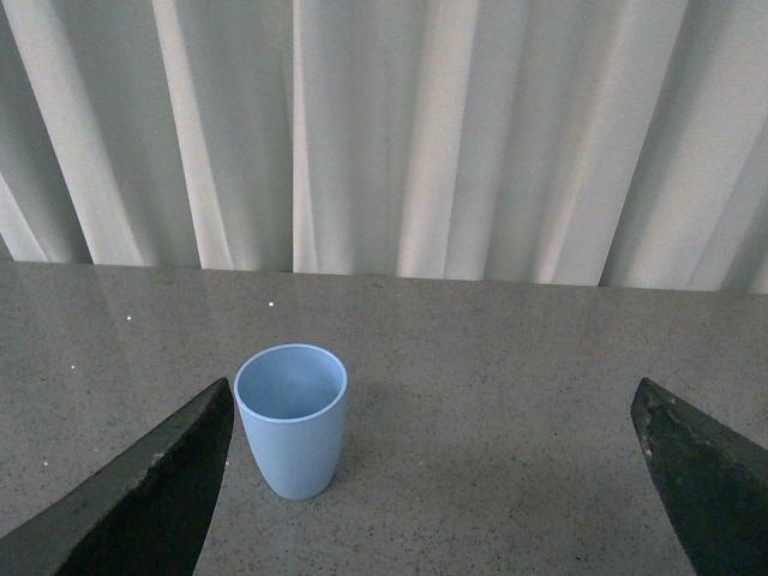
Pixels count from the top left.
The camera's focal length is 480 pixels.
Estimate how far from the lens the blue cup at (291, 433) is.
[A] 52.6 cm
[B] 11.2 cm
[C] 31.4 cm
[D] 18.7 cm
C

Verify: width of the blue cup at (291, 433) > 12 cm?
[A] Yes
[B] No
B

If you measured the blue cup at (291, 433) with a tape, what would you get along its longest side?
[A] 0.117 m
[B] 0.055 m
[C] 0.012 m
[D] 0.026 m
A

